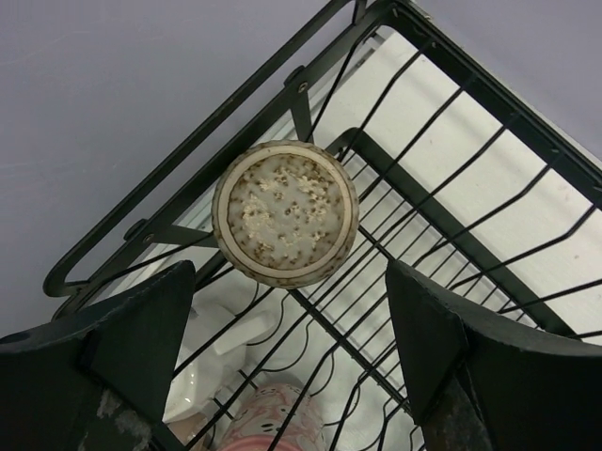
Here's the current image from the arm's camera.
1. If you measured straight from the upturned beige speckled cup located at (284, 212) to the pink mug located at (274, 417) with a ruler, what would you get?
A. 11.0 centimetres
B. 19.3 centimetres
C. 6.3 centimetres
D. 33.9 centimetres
B. 19.3 centimetres
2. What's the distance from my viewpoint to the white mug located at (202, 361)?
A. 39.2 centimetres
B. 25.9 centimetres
B. 25.9 centimetres
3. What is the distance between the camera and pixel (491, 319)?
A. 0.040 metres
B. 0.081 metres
B. 0.081 metres
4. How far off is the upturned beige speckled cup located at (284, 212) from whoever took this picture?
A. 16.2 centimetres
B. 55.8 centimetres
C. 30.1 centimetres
A. 16.2 centimetres
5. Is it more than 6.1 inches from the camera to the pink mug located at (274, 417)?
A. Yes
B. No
A. Yes
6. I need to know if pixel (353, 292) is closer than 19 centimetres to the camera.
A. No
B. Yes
A. No
